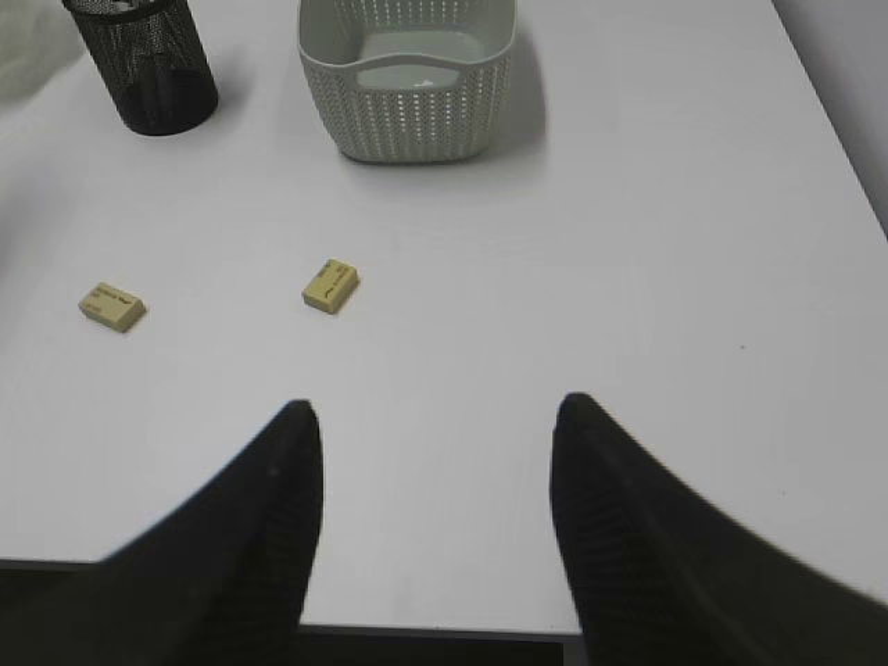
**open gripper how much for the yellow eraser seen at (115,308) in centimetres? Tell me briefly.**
roughly 2.2 cm

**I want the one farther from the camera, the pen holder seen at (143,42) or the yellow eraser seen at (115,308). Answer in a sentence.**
I'd go with the pen holder.

